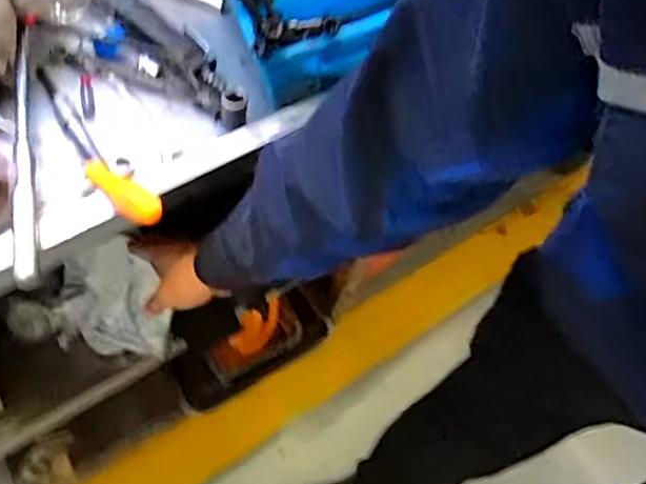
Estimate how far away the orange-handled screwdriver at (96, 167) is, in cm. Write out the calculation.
Opposite edges: (36, 74), (161, 215)
Real size across the view ≈ 18.5 cm
Size in the image = √((161 − 36)² + (215 − 74)²) = 188 px
Focal length ≈ 640 px
Depth = focal length × real size / size in the image = 640 × 18.5 / 188 = 63.0 cm
